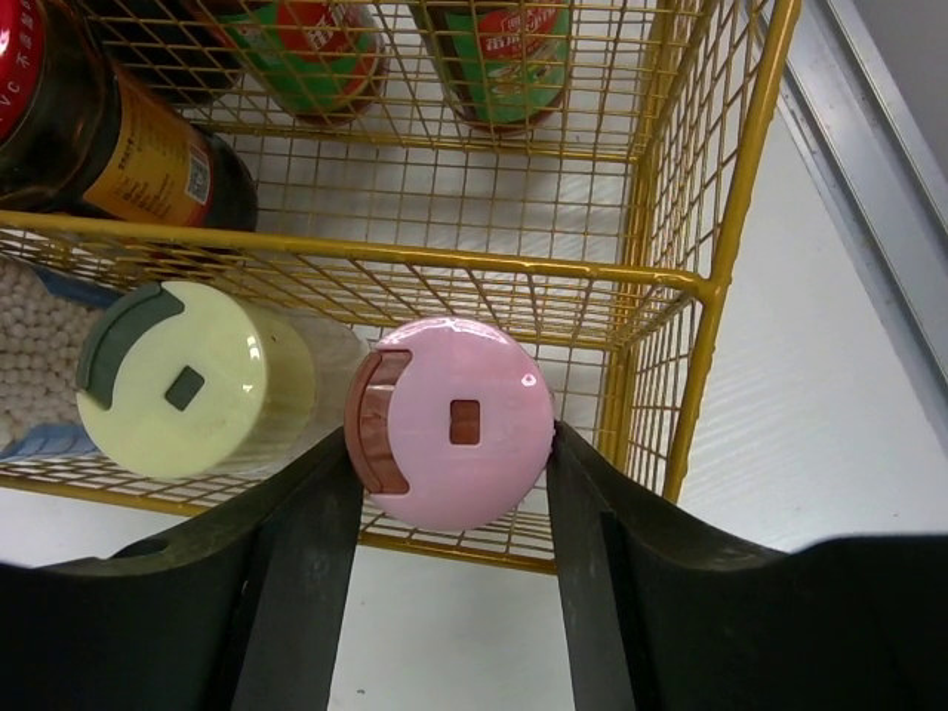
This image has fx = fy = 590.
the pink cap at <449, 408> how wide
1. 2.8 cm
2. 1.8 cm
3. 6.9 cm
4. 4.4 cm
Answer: 4
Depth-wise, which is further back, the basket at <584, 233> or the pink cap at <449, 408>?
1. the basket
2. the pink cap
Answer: 1
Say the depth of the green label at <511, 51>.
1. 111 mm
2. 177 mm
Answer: 2
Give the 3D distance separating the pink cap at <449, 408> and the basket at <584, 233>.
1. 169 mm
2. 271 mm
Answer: 1
